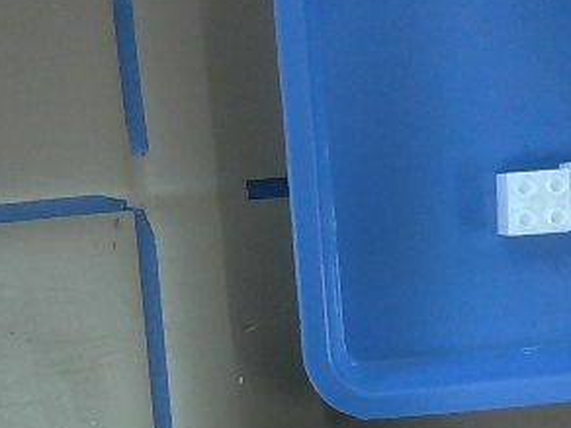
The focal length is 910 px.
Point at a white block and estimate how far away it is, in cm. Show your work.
Pixel: (534, 200)
Opposite edges: (497, 202), (570, 202)
Size in the image = 570 - 497 = 73 px
Physical size ≈ 3.6 cm
Distance from the camera = focal length · physical size / size in the image = 910 · 3.6 / 73 = 44.9 cm
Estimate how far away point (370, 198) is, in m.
0.48
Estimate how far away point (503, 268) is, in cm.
49.0
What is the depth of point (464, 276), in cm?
49.0
